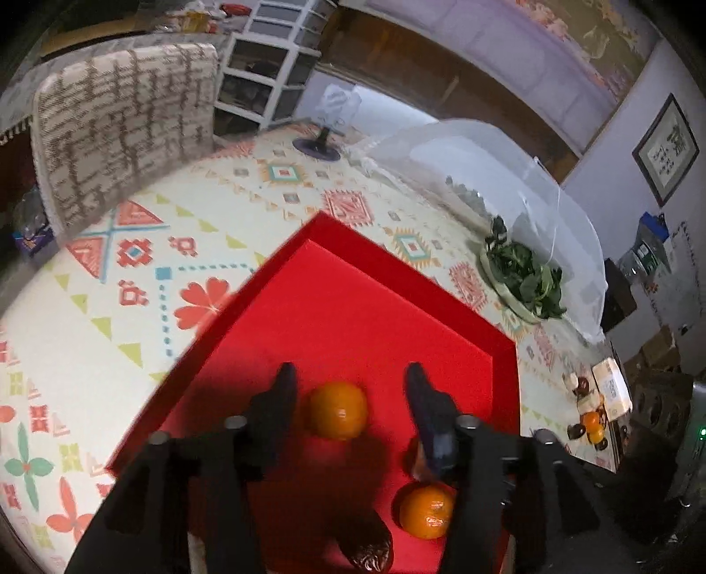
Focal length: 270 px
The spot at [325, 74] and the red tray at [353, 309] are 145.0 cm apart.
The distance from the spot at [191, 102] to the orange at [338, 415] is 57.4 cm.
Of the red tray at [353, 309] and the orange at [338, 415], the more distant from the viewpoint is the red tray.
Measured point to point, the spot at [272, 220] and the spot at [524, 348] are 34.8 cm apart.
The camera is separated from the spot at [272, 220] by 23.9 cm.
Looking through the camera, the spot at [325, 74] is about 105.3 cm away.
